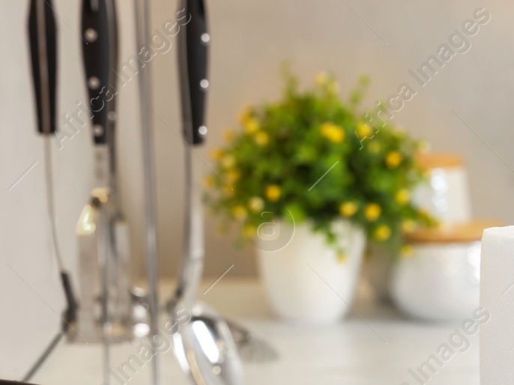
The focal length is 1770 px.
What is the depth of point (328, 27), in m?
1.972
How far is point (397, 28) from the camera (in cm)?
196.3
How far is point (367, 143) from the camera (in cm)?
172.5
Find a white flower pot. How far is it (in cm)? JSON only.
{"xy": [309, 270], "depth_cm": 173.7}
